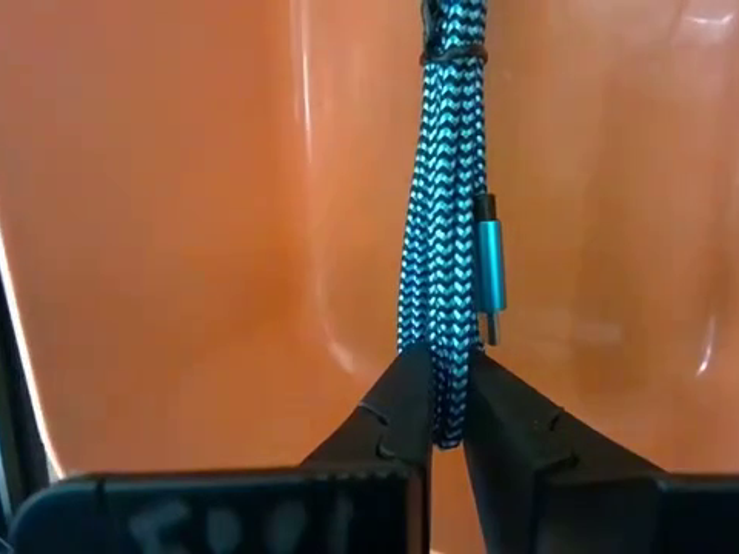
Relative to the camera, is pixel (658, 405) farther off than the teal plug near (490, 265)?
Yes.

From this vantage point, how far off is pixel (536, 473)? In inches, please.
2.3

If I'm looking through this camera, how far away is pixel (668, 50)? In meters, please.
0.102

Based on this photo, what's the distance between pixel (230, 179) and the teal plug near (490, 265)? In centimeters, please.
7.8

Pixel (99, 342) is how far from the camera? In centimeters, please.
11.9

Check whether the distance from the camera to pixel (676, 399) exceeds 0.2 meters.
No.

